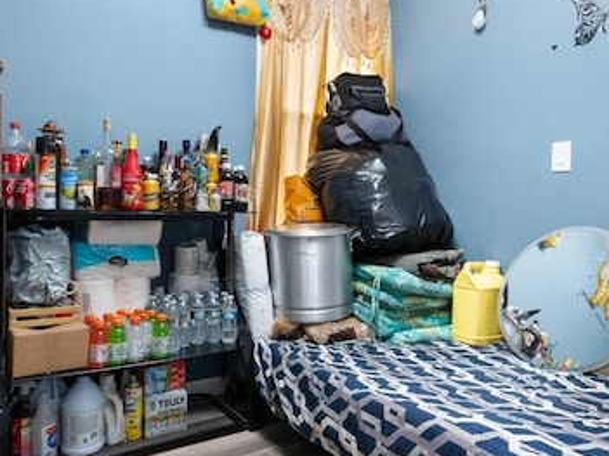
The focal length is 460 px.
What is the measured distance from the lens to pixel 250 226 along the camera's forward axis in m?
2.41

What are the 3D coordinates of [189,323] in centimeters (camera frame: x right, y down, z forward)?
(-50, 41, 201)

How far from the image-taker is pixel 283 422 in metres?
2.09

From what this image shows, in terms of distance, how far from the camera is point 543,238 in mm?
1875

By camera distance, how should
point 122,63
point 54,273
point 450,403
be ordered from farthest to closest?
point 122,63
point 54,273
point 450,403

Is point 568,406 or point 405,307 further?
point 405,307

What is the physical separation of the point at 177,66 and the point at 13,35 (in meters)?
0.67

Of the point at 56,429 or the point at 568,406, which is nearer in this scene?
the point at 568,406

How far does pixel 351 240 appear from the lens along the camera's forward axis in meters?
2.11

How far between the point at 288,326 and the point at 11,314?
3.36ft

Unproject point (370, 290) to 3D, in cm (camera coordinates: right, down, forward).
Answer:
(29, 27, 204)

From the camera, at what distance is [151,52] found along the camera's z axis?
2.16 meters

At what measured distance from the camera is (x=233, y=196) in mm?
2102

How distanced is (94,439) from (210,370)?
668 mm

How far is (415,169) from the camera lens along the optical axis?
2.34m

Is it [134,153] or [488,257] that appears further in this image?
[488,257]

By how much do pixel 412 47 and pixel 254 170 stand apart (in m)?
1.19

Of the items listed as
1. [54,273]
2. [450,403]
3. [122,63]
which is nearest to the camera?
[450,403]

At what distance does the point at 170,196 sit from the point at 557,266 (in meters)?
1.57

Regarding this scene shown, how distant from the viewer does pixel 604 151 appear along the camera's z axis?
5.97 feet

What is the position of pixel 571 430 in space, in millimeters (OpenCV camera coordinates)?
(672, 509, 1173)

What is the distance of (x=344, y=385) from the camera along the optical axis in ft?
5.03

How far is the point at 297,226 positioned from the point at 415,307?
64 cm
